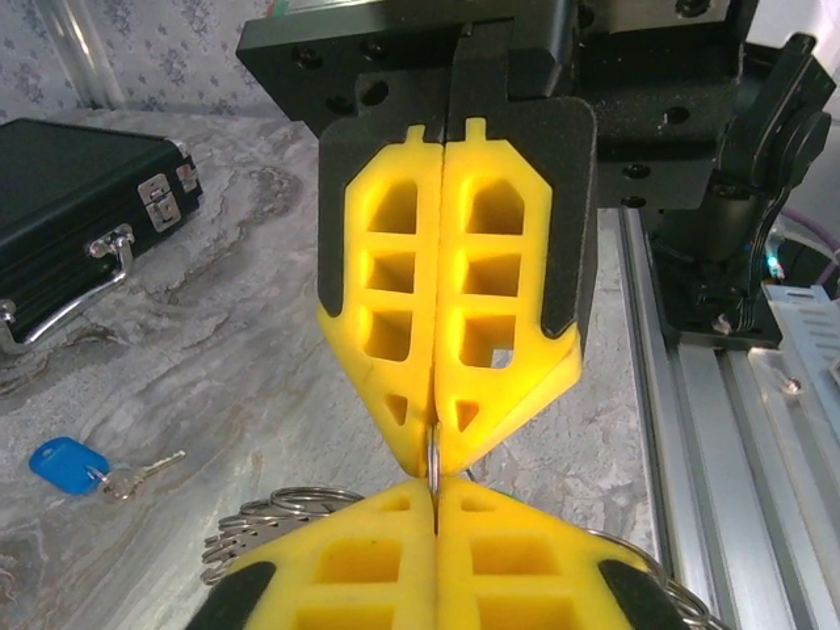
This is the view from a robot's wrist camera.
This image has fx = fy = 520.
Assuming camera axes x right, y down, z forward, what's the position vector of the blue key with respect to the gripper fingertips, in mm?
(-191, 40, 172)
